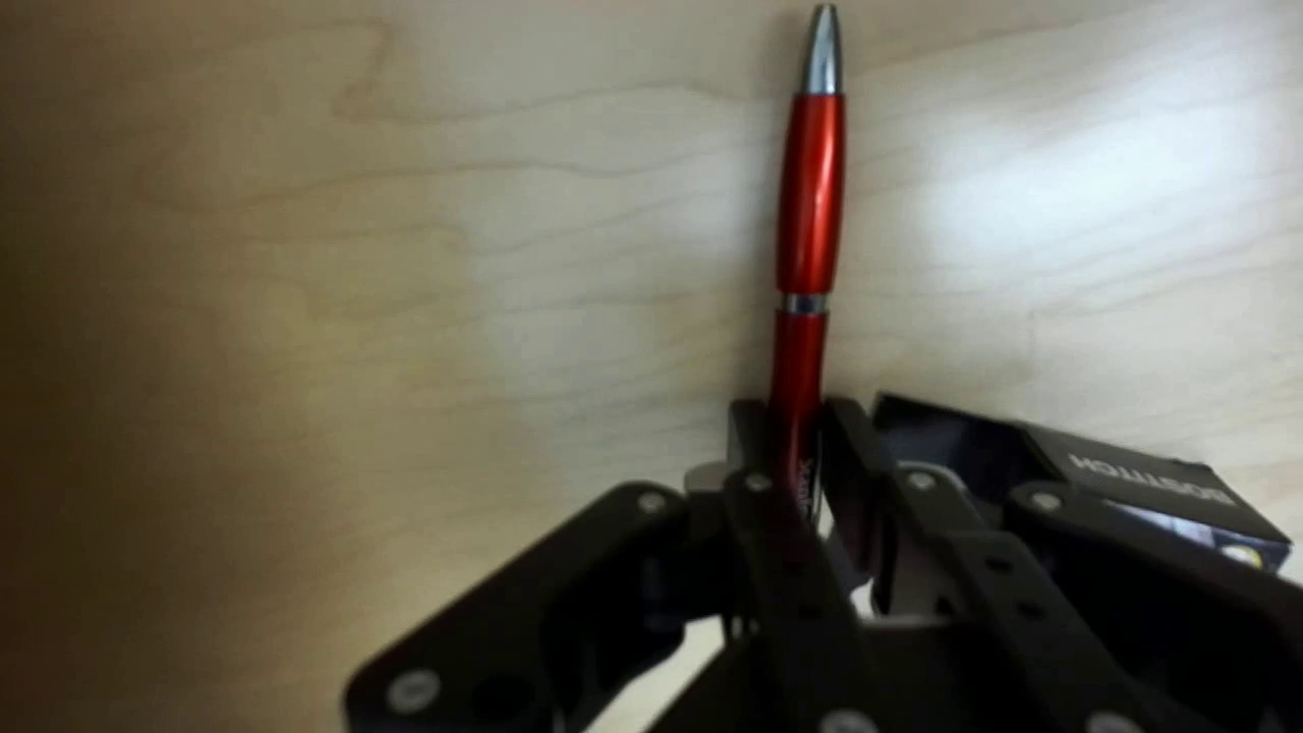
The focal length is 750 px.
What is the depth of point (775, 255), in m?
0.156
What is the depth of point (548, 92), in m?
0.158
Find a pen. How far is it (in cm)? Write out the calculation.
Pixel: (816, 123)
Opposite edges: (777, 260), (835, 264)
Size in the image = sqrt((835 - 777)**2 + (264 - 260)**2) = 58 px
Physical size ~ 1.2 cm
Distance from the camera = focal length * physical size / size in the image = 750 * 1.2 / 58 = 15.5 cm
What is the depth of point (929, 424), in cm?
16.9
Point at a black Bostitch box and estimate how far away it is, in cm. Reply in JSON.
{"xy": [998, 454], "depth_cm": 16.8}
